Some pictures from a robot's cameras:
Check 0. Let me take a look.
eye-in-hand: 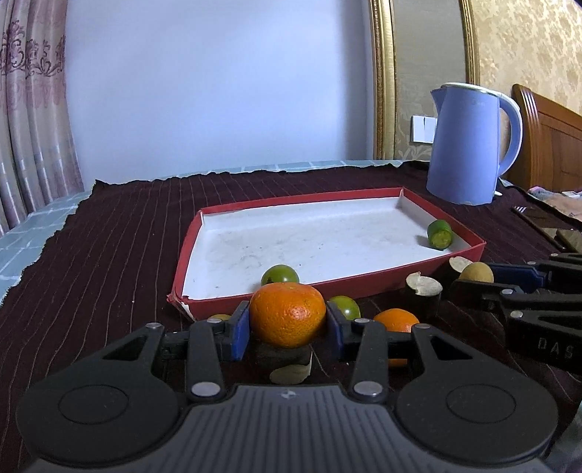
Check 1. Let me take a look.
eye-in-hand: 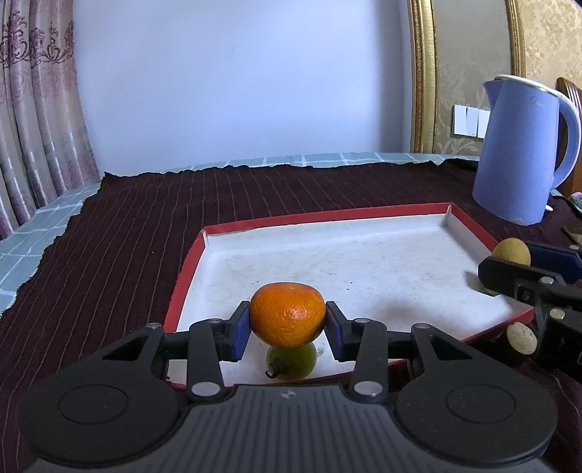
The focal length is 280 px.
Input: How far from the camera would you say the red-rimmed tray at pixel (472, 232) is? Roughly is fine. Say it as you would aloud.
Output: Two hundred eighty millimetres.
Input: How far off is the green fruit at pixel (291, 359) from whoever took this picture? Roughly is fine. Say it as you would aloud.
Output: One hundred sixty-two millimetres.
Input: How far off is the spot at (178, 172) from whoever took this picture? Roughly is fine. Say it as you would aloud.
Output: Six hundred twenty-three millimetres.
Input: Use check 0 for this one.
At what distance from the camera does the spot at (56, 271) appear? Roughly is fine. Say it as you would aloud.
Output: Two hundred eighty-seven millimetres.
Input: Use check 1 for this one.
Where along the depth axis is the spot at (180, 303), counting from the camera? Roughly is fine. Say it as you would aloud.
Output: Two hundred sixteen millimetres.
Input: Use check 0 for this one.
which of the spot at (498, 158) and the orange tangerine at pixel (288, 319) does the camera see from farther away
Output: The spot at (498, 158).
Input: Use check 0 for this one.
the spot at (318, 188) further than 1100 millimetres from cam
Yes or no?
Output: No.
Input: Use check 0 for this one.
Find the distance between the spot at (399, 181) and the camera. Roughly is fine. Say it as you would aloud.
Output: Five hundred sixty-eight millimetres.
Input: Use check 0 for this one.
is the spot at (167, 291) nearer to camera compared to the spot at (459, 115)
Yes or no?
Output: Yes.
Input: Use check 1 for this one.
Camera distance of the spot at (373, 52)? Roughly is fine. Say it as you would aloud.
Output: Six hundred eighty-three millimetres.
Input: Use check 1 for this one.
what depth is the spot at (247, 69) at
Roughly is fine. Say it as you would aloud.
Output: Seven hundred fifty-two millimetres.
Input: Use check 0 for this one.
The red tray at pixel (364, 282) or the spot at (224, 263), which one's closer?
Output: The red tray at pixel (364, 282).
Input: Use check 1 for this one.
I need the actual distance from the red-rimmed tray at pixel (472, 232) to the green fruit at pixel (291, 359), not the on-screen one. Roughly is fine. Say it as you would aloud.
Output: Two hundred sixty-one millimetres.
